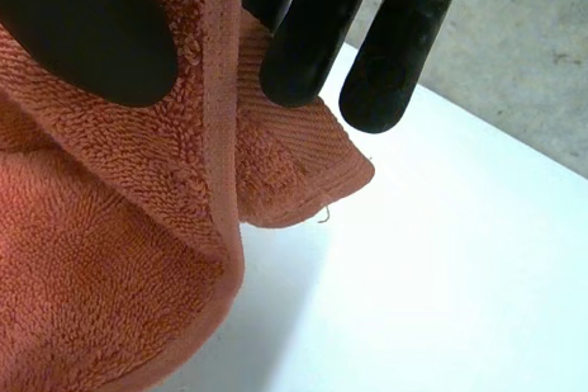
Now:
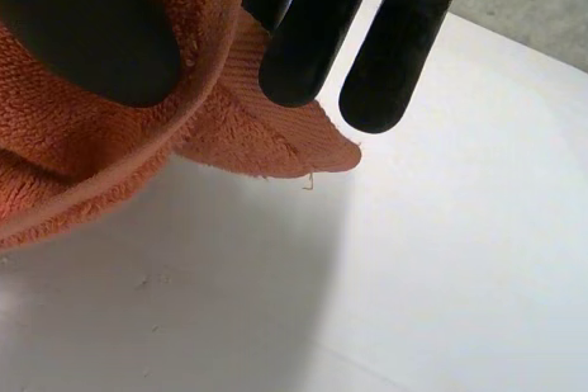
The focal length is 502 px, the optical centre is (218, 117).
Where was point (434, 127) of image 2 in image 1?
[524, 290]
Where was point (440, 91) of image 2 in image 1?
[528, 246]
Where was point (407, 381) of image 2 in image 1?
out of view
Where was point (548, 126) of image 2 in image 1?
out of view
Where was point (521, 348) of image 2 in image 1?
out of view
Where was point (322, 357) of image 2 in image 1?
out of view
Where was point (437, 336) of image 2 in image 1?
out of view
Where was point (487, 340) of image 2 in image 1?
out of view
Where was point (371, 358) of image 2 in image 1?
out of view
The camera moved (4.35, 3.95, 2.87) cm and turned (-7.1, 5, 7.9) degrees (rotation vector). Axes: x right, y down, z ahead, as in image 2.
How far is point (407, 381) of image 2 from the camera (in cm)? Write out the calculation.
In image 1: out of view, so can't triangulate
Depth by eye ~ 16.6 cm
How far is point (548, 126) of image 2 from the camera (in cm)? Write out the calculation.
In image 1: out of view, so can't triangulate
Depth by eye ~ 39.6 cm
